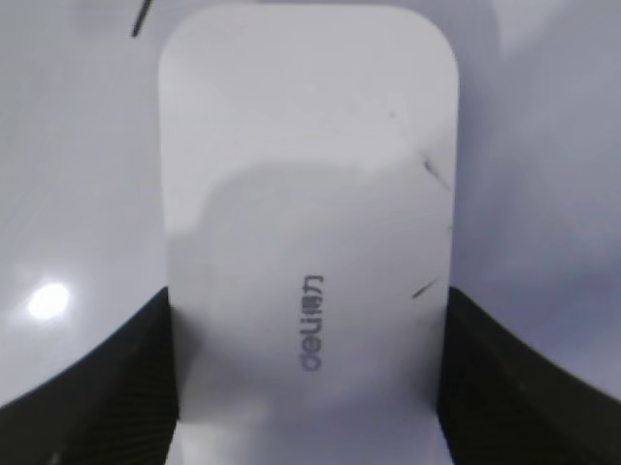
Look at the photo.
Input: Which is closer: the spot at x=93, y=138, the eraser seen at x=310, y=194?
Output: The eraser seen at x=310, y=194
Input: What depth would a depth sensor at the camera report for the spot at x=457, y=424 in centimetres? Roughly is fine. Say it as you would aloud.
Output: Ten centimetres
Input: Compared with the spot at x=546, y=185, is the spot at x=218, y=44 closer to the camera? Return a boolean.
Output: True
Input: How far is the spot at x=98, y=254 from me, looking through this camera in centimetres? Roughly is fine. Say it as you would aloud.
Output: Fifteen centimetres
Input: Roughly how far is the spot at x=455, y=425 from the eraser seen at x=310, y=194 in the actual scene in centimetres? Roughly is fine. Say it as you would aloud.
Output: Six centimetres
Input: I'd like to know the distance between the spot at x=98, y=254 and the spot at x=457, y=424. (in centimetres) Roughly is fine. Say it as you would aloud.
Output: Eleven centimetres
